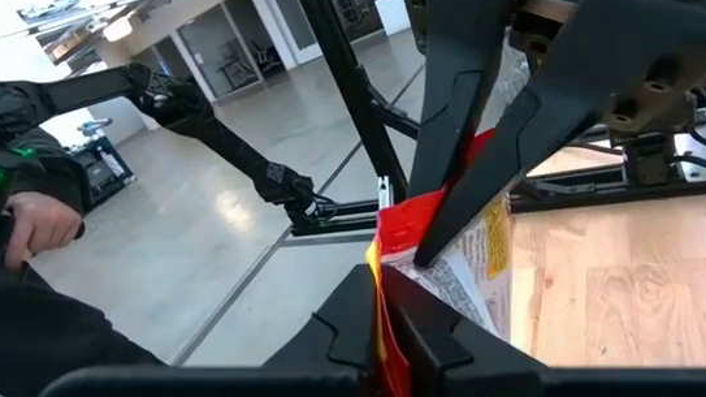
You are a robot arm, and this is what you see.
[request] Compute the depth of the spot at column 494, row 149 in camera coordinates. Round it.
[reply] Roughly 11 centimeters.
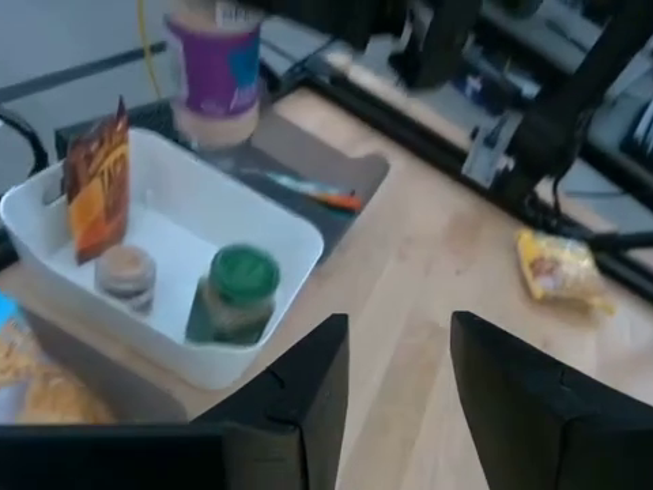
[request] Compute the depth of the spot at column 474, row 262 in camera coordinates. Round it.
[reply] Roughly 56 centimeters.
